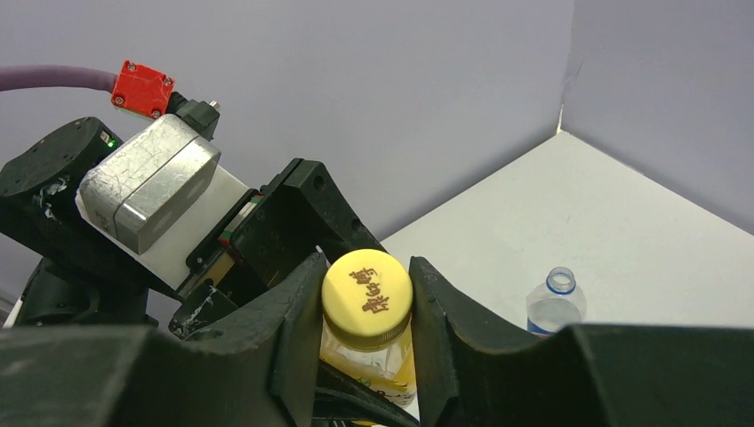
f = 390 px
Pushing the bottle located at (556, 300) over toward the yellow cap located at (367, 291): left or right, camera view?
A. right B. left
B. left
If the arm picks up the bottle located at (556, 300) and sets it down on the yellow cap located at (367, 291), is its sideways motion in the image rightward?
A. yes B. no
B. no
